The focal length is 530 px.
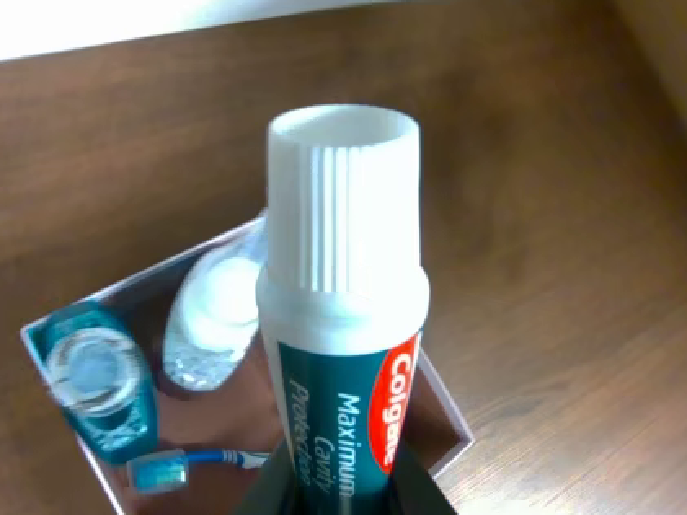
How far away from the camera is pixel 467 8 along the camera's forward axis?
601 mm

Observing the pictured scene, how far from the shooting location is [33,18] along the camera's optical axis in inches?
15.01

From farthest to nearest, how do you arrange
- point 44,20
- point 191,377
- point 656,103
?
point 656,103, point 44,20, point 191,377

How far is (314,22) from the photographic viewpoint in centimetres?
51.4

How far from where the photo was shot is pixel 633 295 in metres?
0.553

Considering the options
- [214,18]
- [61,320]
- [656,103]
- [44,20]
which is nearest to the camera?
[61,320]

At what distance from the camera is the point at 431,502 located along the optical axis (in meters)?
0.066

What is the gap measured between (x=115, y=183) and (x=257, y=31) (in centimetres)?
19.7

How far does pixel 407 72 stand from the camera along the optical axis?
538mm

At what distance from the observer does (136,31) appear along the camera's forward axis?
0.436 metres

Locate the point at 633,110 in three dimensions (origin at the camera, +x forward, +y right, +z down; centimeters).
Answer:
(65.5, 36.0, -18.3)

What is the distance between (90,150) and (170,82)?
89 mm

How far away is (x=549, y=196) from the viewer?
21.81 inches

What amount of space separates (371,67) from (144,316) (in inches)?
12.64

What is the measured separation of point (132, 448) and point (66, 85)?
30.0 centimetres

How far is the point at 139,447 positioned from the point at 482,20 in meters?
0.568

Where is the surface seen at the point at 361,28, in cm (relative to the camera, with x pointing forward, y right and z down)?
(53.5, 1.8, -22.9)

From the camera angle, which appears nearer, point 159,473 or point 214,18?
point 159,473

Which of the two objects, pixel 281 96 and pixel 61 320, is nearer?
pixel 61 320

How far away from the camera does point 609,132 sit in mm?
623

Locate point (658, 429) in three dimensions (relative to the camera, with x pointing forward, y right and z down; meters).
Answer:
(0.508, 0.309, 0.169)

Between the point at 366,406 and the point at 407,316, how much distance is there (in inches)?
0.50

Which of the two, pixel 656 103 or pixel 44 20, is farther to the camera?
pixel 656 103
